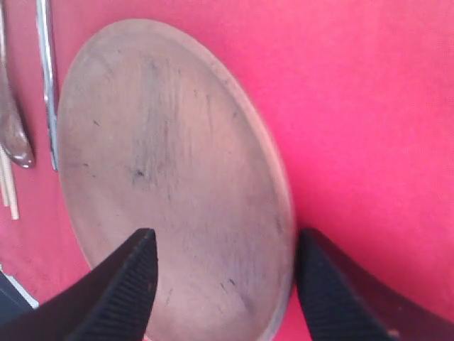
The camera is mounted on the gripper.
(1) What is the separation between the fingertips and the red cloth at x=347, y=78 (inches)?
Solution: 2.7 in
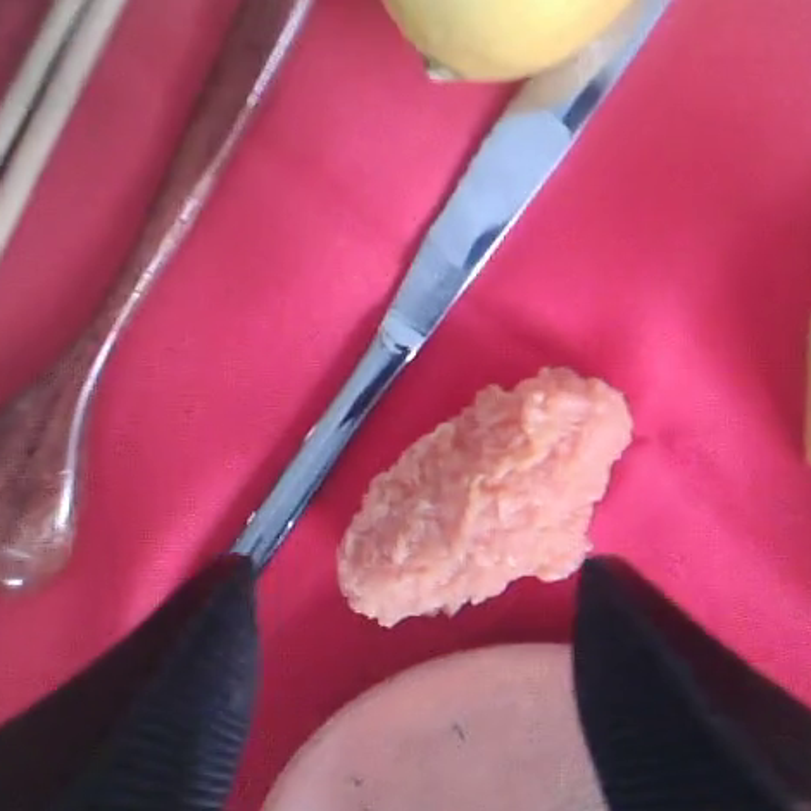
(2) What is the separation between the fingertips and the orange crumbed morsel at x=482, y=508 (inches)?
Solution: 2.2 in
